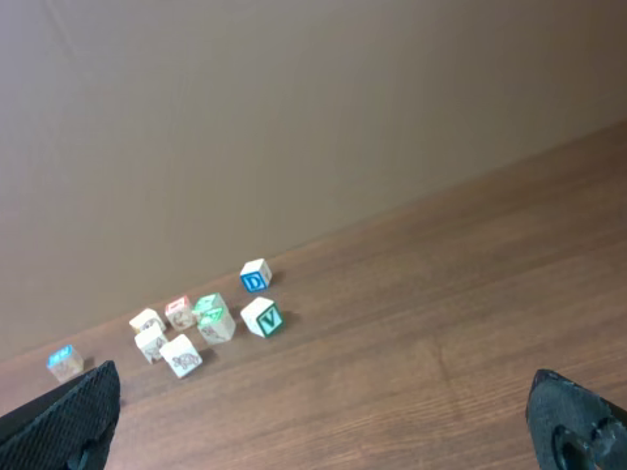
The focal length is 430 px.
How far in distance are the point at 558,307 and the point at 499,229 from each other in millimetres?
146

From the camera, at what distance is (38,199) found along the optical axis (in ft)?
1.936

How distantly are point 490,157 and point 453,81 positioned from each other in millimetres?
122

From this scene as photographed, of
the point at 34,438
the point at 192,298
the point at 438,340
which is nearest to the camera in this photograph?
the point at 34,438

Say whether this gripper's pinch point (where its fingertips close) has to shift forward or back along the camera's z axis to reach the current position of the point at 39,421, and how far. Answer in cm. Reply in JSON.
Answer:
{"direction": "back", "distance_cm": 2.4}

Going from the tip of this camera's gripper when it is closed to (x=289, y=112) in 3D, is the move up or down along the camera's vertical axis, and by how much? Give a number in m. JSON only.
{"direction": "up", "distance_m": 0.195}

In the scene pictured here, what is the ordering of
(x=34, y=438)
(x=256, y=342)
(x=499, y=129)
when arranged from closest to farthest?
(x=34, y=438)
(x=256, y=342)
(x=499, y=129)

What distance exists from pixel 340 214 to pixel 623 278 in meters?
0.362

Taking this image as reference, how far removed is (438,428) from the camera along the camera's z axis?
0.936 ft

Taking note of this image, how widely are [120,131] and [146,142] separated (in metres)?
0.035

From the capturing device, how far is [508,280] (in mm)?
387

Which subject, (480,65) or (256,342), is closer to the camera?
(256,342)

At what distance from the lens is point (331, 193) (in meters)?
0.606

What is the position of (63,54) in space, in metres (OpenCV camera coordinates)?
(-0.301, -0.218, 0.513)

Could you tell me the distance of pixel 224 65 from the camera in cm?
52.9

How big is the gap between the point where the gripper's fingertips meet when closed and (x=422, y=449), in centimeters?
22.2

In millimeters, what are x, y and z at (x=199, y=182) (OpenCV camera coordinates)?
(-158, -73, 591)

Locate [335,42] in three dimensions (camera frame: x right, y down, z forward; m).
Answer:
(0.027, -0.240, 0.524)

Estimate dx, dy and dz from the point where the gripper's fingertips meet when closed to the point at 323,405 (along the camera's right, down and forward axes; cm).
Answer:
(0.6, 10.4, 25.0)

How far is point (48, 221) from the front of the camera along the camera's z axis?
0.604 m

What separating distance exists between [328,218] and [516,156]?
0.930ft

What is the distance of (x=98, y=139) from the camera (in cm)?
55.9

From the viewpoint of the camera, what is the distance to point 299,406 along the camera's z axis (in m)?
0.354

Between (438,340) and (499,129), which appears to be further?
(499,129)

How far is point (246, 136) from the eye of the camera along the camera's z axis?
1.860ft

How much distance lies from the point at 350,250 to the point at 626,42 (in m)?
0.454

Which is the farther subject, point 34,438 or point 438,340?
point 438,340
